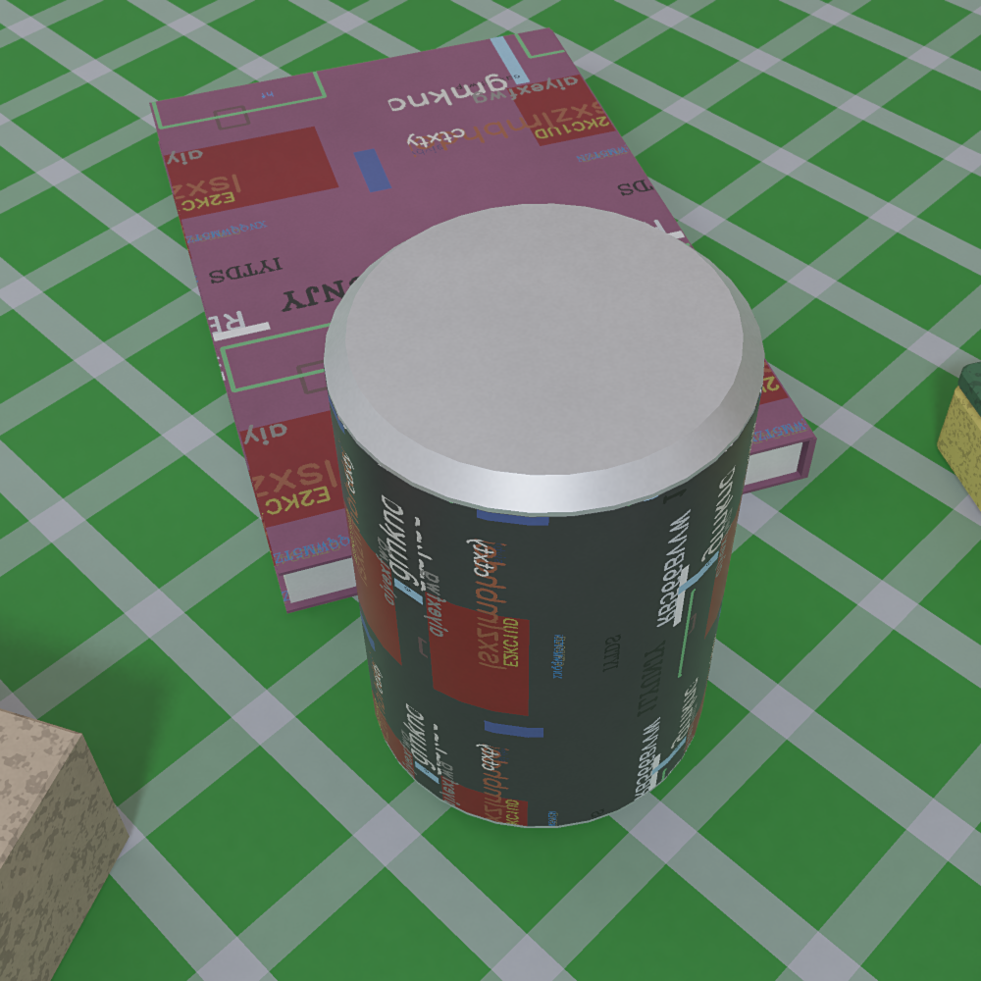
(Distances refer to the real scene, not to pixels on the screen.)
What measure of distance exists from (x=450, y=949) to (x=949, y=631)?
0.137 meters

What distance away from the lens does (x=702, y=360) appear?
0.225m

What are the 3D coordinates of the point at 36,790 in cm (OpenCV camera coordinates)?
(-8.2, 5.4, 25.1)

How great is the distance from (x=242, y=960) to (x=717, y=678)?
12.0cm

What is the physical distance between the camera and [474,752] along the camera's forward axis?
0.268 meters

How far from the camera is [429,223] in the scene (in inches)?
15.69

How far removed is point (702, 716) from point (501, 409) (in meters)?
0.119

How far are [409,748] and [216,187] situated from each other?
0.201m

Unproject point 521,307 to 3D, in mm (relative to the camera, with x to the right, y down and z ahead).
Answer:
(5, -31, 234)

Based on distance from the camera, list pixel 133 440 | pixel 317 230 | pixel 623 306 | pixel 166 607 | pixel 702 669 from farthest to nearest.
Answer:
1. pixel 317 230
2. pixel 133 440
3. pixel 166 607
4. pixel 702 669
5. pixel 623 306

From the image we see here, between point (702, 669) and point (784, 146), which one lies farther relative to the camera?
point (784, 146)

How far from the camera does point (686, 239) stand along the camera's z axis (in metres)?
0.392

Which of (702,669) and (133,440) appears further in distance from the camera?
(133,440)

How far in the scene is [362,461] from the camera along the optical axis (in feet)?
0.731

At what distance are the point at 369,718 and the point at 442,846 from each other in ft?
0.116

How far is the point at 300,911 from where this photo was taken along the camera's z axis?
280 mm

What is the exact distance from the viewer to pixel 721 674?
12.42 inches

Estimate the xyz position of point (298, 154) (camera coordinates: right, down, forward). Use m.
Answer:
(-0.058, -0.102, 0.421)

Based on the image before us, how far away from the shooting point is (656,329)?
0.230 metres

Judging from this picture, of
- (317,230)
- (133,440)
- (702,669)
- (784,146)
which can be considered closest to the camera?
(702,669)

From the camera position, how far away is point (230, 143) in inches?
16.75

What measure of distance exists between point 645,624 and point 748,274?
194 mm

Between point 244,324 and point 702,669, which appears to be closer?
point 702,669
